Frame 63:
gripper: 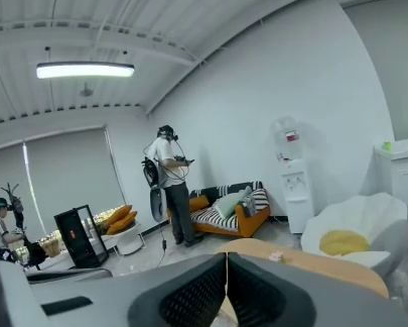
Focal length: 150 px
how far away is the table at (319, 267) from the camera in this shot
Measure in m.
0.46
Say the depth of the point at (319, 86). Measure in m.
1.27
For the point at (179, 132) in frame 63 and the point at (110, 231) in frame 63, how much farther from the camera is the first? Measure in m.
0.89
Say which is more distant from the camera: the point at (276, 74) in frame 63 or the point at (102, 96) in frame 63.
point at (102, 96) in frame 63
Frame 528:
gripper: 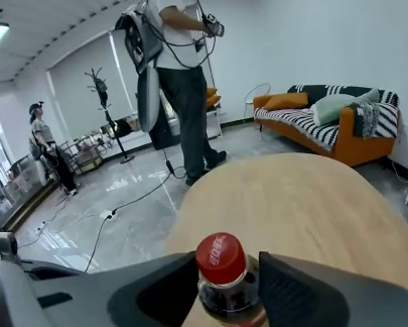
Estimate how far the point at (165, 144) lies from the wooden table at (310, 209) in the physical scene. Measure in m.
2.64
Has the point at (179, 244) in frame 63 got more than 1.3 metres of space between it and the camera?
Yes.
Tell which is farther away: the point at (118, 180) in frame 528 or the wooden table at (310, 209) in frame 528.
point at (118, 180) in frame 528
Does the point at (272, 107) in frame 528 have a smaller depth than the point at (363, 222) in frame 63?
No.
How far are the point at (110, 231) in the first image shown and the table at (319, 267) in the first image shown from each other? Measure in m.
2.63
